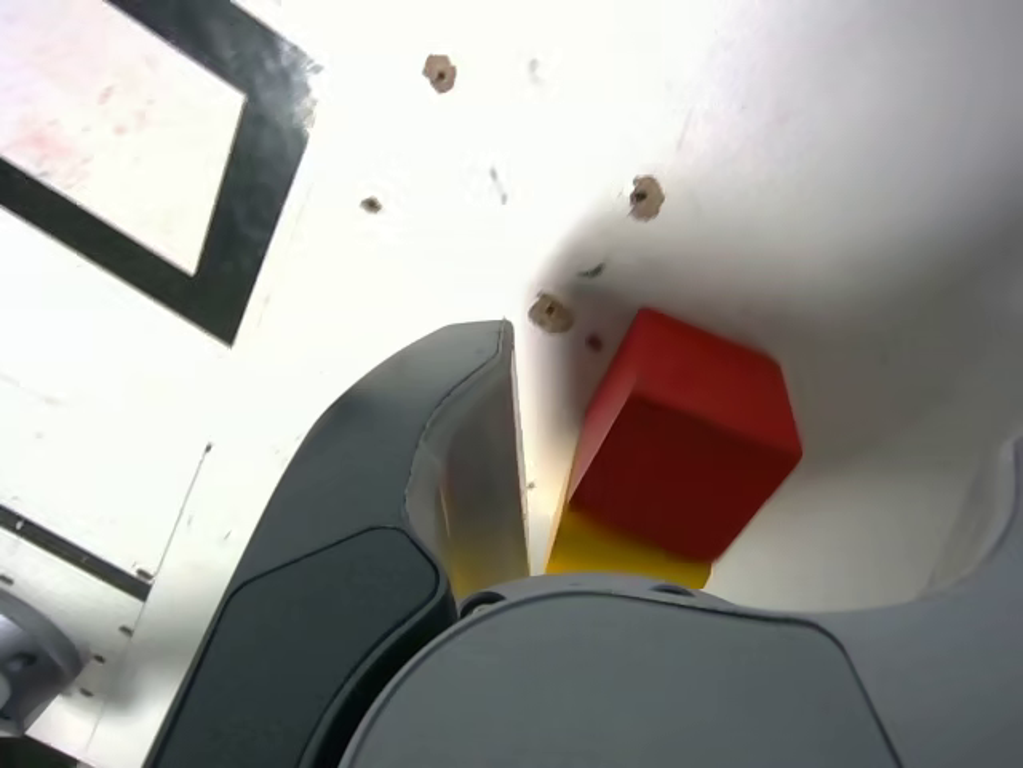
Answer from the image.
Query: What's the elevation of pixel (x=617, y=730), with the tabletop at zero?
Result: 12.3 cm
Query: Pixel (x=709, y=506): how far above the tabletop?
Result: 4.1 cm
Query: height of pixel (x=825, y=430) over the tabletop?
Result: 0.0 cm
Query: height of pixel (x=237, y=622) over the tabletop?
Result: 11.7 cm
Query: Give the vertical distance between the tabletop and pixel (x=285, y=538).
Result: 10.6 cm
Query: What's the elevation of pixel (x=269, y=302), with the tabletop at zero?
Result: 0.0 cm
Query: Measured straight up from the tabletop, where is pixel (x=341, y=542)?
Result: 10.5 cm
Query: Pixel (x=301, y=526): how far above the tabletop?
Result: 10.4 cm
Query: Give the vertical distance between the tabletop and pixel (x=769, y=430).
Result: 3.5 cm
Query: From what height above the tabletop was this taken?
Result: 15.1 cm
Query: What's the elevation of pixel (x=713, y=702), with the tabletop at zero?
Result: 12.0 cm
